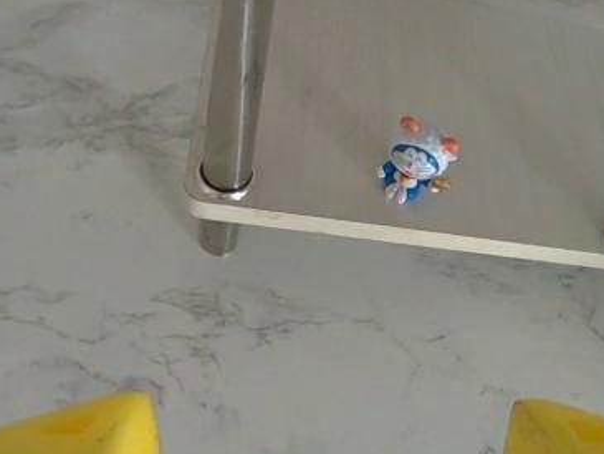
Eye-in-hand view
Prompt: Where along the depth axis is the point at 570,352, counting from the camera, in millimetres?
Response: Approximately 394mm.

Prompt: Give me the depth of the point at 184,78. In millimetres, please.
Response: Approximately 458mm.

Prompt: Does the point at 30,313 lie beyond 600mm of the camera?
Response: Nope.

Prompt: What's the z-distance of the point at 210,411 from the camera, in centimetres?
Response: Approximately 33.8cm.

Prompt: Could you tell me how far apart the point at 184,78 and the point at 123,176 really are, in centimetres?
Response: Approximately 9.4cm.

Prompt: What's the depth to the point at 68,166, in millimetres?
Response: Approximately 403mm.

